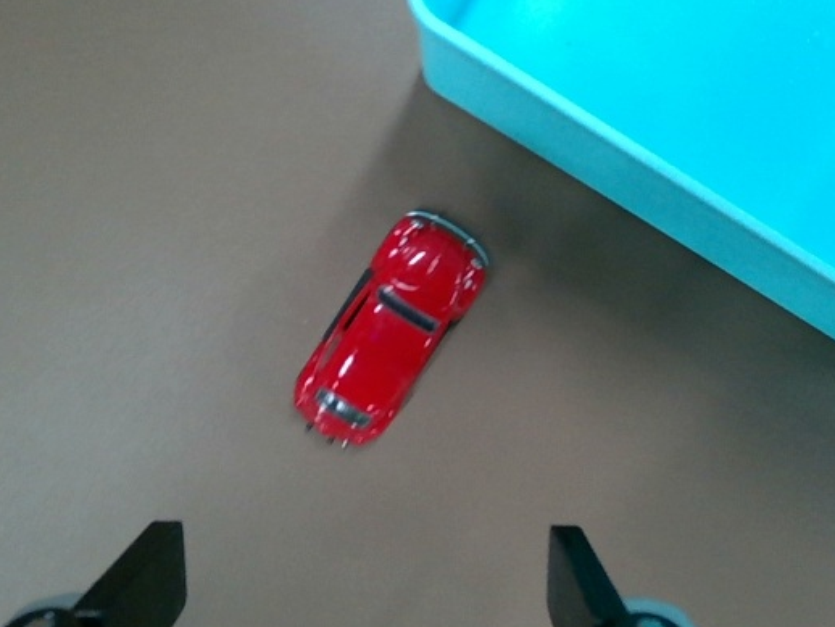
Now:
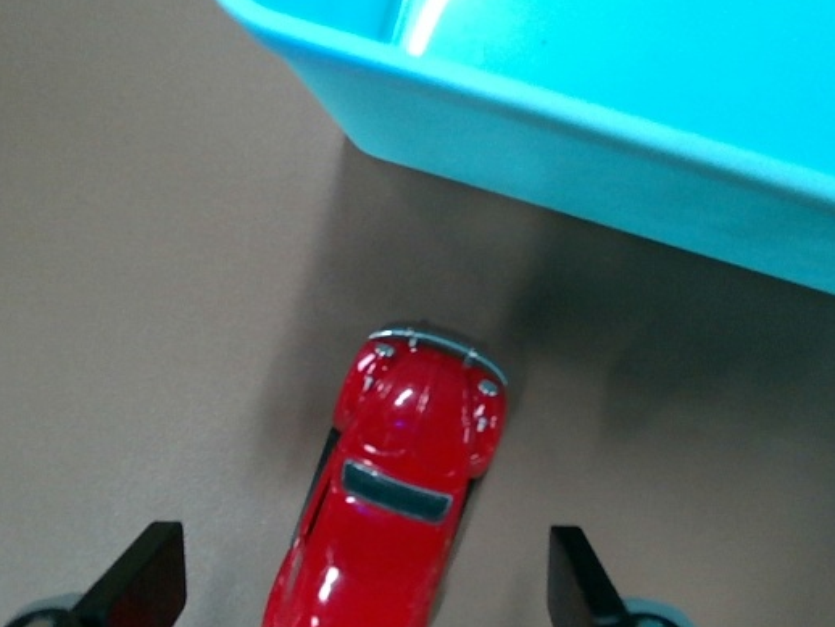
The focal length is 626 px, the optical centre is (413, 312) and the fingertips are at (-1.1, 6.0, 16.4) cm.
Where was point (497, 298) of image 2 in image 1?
[495, 209]
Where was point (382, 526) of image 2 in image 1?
[395, 327]
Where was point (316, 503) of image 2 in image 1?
[355, 308]
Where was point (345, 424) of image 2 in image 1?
[380, 265]
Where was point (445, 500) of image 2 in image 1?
[435, 323]
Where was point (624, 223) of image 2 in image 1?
[591, 179]
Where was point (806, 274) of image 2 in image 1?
[710, 251]
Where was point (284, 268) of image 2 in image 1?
[356, 154]
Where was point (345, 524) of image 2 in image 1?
[372, 323]
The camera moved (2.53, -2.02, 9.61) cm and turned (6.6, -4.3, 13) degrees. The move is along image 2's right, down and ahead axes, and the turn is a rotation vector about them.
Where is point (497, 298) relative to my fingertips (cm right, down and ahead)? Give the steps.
Match in image 1: (495, 209)
Lens distortion: small
Without the rotation = (495, 209) rotated by (-6.6, 4.3, -13) degrees = (524, 260)
Disparity in y = 260 - 298 = -38 px
Pixels from centre = 260 - 312 = -52 px
Depth = (focal length * move down - pixels from centre * move ahead) / disparity = (626 * (-2.02) - (-52) * 9.61) / (-38) = (-1264.52 - (-499.72)) / (-38) = -764.8 / (-38) = 20.1 cm
Right of the camera = (x - centre x) * depth / focal length = (497 - 413) * 20.1 / 626 = 2.7 cm
Down from the camera = (y - centre y) * depth / focal length = (298 - 312) * 20.1 / 626 = -0.4 cm
Offset = (right, down, depth) - fingertips = (2.7, -0.4, 20.1) - (-1.1, 6.0, 16.4) = (3.8, -6.4, 3.7) cm
Is that point where the fingertips would close? no
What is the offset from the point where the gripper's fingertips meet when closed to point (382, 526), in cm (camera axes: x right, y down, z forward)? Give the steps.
Match in image 1: (395, 327)
Lens distortion: small
Without the rotation = (395, 327) rotated by (-6.6, 4.3, -13) degrees = (454, 398)
Disparity in y = 398 - 526 = -128 px
Pixels from centre = 398 - 312 = 86 px
Depth = (focal length * move down - pixels from centre * move ahead) / disparity = (626 * (-2.02) - 86 * 9.61) / (-128) = (-1264.52 - 826.46) / (-128) = -2090.98 / (-128) = 16.3 cm
Right of the camera = (x - centre x) * depth / focal length = (382 - 413) * 16.3 / 626 = -0.8 cm
Down from the camera = (y - centre y) * depth / focal length = (526 - 312) * 16.3 / 626 = 5.6 cm
Offset = (right, down, depth) - fingertips = (-0.8, 5.6, 16.3) - (-1.1, 6.0, 16.4) = (0.3, -0.4, -0.1) cm
Is that point where the fingertips would close? yes
